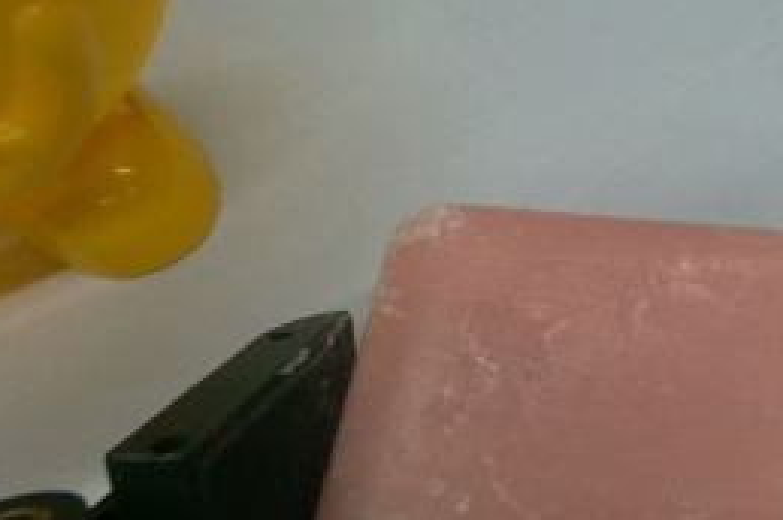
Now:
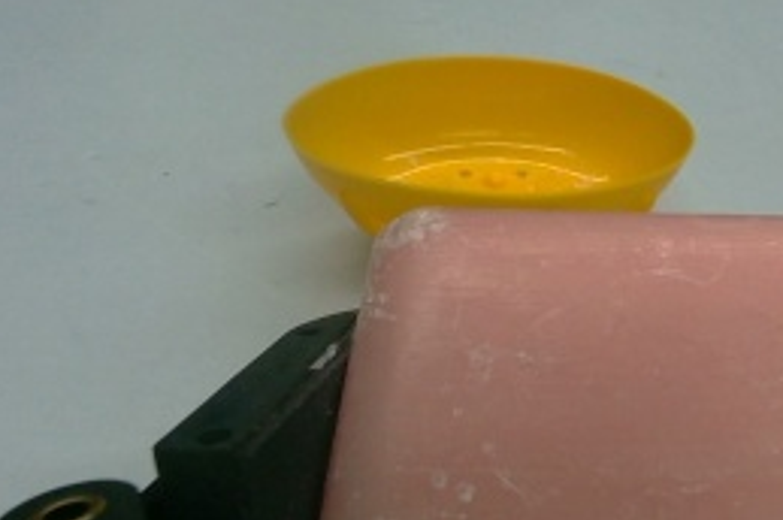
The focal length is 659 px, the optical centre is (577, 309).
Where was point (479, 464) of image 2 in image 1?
moved
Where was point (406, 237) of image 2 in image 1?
moved
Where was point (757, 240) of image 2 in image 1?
moved
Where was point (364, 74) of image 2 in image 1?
out of view
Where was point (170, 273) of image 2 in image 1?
out of view
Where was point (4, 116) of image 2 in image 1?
out of view
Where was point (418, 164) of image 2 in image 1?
out of view
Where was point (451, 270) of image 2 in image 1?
moved
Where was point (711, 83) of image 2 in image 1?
out of view
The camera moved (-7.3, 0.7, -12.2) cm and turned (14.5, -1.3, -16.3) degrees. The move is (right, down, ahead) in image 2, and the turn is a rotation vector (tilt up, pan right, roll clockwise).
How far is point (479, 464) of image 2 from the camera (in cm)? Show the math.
In image 1: it moved, so can't triangulate
Depth by eye ≈ 7.1 cm
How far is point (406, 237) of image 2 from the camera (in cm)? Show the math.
In image 1: it moved, so can't triangulate
Depth by eye ≈ 8.5 cm
